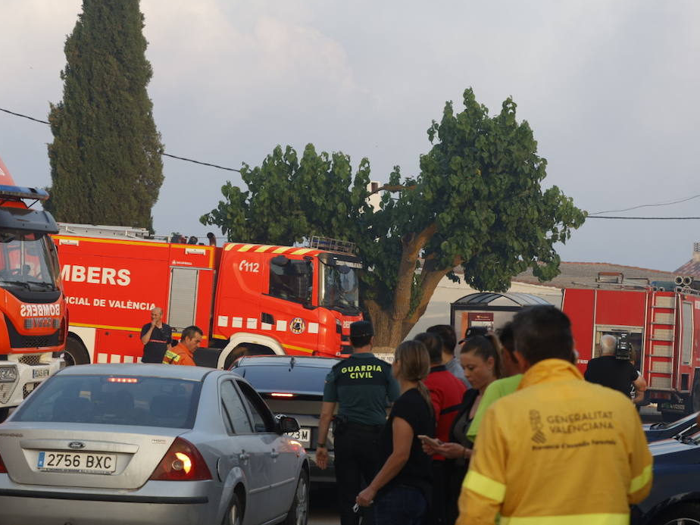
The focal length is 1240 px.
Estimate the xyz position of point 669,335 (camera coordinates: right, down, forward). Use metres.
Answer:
(8.45, 1.93, 33.12)

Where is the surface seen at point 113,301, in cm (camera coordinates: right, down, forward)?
(-491, 80, 2548)

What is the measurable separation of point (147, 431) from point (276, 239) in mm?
34408

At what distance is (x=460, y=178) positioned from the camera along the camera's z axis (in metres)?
39.5

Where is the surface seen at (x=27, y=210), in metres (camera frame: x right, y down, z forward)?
(-4.84, -0.78, 18.45)

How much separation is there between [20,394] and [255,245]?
372 inches

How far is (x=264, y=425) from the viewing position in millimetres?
9705

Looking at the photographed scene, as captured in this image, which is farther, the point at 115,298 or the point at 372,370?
the point at 115,298

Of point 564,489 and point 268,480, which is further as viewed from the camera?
point 268,480

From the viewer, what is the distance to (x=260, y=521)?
9.13m

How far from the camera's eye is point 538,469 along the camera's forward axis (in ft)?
12.2

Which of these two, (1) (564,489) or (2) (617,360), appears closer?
(1) (564,489)

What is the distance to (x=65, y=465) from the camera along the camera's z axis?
25.3 ft

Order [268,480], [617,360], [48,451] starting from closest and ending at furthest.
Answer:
[48,451] → [268,480] → [617,360]

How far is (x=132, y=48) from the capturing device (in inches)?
1845

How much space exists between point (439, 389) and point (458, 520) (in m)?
3.54

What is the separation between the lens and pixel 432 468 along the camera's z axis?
656 centimetres

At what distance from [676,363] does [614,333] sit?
1748 mm

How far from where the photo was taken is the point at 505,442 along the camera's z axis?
12.3ft

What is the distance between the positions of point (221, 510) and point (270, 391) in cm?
363

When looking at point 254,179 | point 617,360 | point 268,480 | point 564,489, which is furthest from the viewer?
point 254,179

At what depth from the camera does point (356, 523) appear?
885 cm

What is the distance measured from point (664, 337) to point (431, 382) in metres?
27.0
